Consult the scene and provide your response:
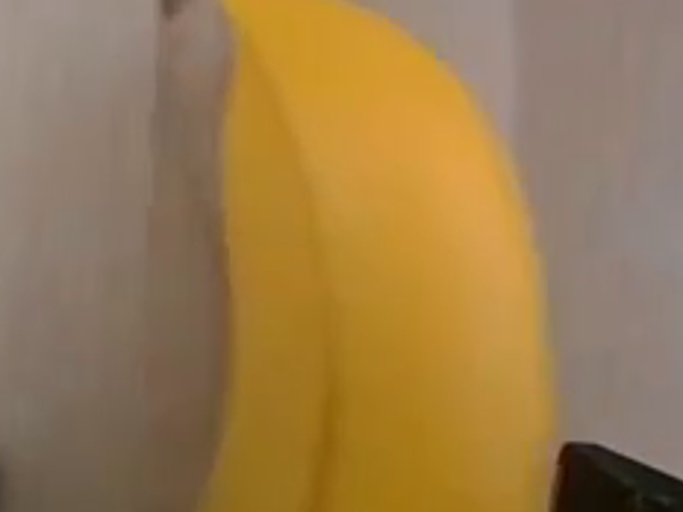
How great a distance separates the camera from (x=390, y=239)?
0.302ft

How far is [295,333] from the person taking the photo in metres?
0.09

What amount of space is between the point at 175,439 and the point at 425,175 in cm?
4.1

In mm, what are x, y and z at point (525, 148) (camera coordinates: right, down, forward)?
(22, -13, 129)

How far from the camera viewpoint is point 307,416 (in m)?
0.09

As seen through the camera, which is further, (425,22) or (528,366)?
(425,22)

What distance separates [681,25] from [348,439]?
8.3 centimetres

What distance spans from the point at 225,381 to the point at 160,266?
0.050 ft

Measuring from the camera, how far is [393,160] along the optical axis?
95 mm

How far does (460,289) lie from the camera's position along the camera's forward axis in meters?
0.09

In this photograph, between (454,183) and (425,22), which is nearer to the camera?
(454,183)

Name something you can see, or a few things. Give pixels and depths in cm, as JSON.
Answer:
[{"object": "yellow banana", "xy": [351, 419], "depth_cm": 8.8}]

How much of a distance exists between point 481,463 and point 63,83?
0.06 meters

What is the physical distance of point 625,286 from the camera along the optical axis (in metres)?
0.13

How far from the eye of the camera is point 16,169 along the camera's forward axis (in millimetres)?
106

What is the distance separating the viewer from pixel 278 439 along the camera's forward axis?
0.09 meters

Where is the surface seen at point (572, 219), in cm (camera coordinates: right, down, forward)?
(2.9, -0.4, 13.0)
